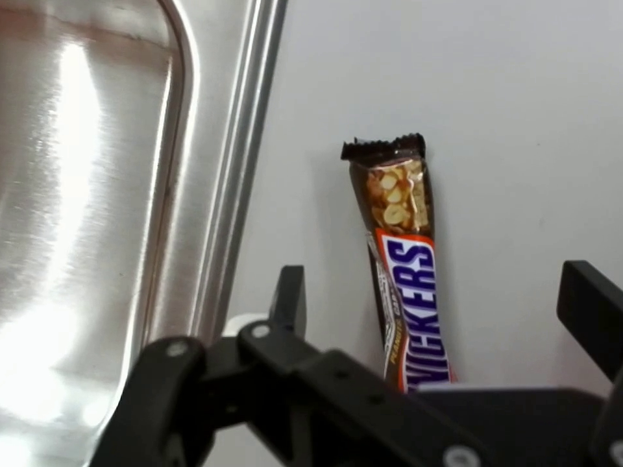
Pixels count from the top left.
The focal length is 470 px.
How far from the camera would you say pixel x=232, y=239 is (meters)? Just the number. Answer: 0.213
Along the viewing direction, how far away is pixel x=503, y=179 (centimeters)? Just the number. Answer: 19.9
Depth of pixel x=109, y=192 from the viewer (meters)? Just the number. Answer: 0.216
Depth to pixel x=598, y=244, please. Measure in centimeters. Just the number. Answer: 20.3
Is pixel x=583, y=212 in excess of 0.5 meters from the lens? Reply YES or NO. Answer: NO
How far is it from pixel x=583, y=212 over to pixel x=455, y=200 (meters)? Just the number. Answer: 0.057
